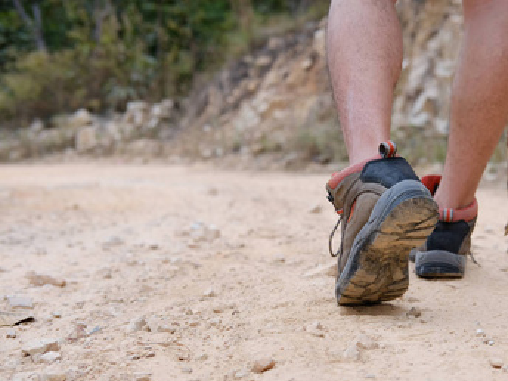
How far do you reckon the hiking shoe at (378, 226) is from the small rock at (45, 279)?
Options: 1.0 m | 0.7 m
0.7 m
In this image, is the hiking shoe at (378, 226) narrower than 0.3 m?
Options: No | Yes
Yes
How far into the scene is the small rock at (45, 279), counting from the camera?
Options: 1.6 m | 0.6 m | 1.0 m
1.6 m
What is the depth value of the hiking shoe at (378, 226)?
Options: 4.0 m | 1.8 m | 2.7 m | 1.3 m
1.3 m
